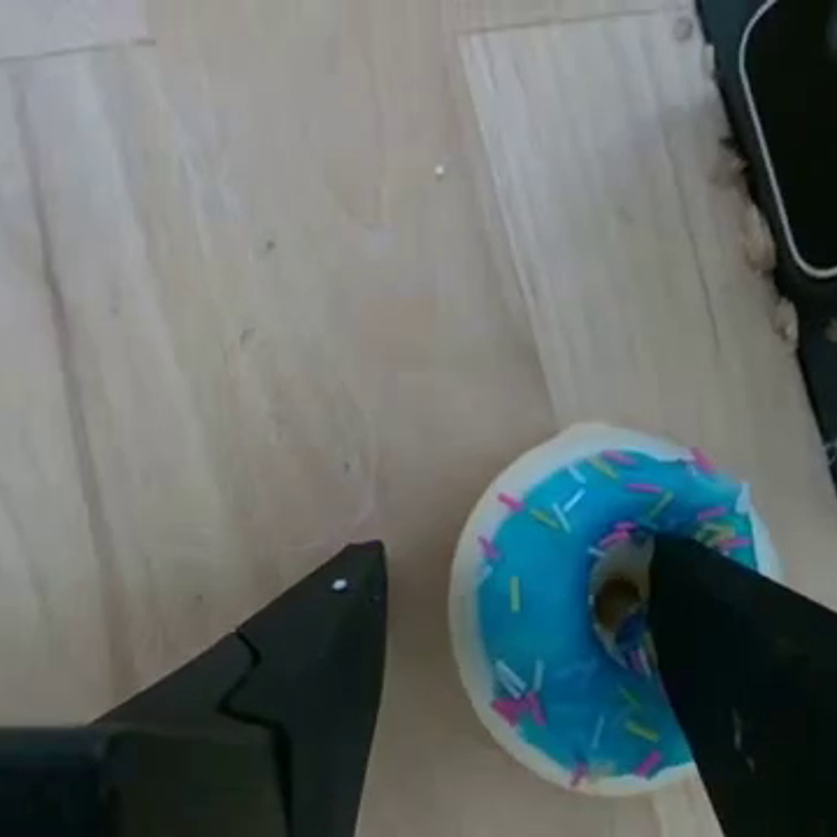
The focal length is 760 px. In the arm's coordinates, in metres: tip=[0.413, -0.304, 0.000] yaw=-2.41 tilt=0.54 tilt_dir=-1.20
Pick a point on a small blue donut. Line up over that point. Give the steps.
Small blue donut: pixel (610, 607)
Going straight down, the gripper lands at: (510, 557)
Error right in the image ≈ 0.012 m
Error up in the image ≈ -0.007 m
Image right, in the arm's axes = (cos(yaw), sin(yaw)) = (cos(-2.41), sin(-2.41)) = (-0.744, -0.668)
Image up, in the arm's axes = (-sin(yaw), cos(yaw)) = (0.668, -0.744)
Move = error right * image right + error up * image up = 0.012 * (-0.744, -0.668) + (-0.007) * (0.668, -0.744) = (-0.014, -0.003) m
New position = tip + move = (0.413, -0.304) + (-0.014, -0.003) = (0.399, -0.307) m
Length of the move = sqrt((-0.014)^2 + (-0.003)^2) = 0.014 m
Lined up already (within 0.02 m)? 0.014 < 0.02, so yes
